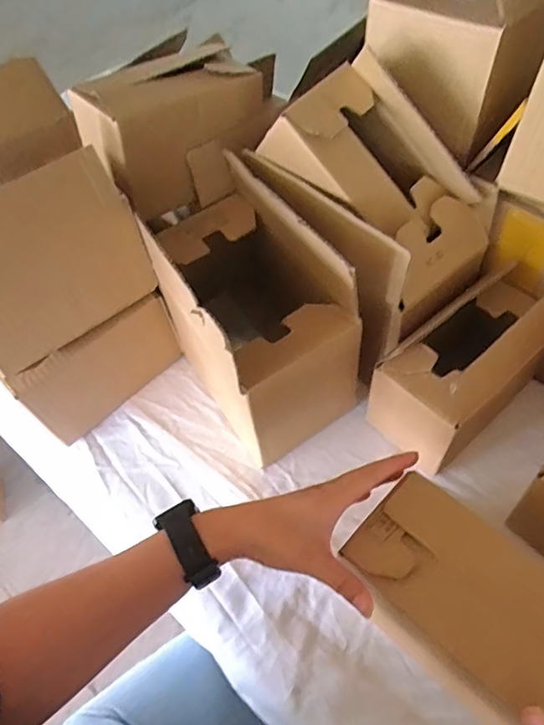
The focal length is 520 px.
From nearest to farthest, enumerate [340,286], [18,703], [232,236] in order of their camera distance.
[18,703] < [340,286] < [232,236]

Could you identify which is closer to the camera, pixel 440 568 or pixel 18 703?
pixel 18 703

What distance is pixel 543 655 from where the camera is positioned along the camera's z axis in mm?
350

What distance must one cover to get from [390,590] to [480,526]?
8.8 cm

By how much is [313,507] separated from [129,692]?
0.350m

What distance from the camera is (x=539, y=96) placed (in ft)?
1.343

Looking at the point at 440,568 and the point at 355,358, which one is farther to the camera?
the point at 355,358

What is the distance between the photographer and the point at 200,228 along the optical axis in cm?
56.3

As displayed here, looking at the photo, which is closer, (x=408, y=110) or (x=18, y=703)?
(x=18, y=703)

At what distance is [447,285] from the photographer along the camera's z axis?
513 millimetres

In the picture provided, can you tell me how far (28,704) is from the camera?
1.057 ft

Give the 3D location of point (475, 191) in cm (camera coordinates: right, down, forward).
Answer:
(19.1, -16.0, 48.9)

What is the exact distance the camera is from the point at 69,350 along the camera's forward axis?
531 millimetres

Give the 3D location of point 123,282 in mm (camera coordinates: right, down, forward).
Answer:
(-151, -81, 530)

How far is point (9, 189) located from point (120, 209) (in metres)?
0.101

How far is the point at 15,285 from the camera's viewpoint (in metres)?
0.472

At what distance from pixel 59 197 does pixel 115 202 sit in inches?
2.02

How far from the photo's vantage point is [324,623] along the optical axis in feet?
1.581

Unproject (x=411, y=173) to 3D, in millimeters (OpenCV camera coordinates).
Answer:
(137, -186, 515)

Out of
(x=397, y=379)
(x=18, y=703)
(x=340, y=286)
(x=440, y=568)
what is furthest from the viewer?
(x=397, y=379)

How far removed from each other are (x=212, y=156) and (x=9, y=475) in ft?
3.319

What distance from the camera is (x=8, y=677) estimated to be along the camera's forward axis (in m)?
0.316

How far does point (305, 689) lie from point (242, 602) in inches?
3.61
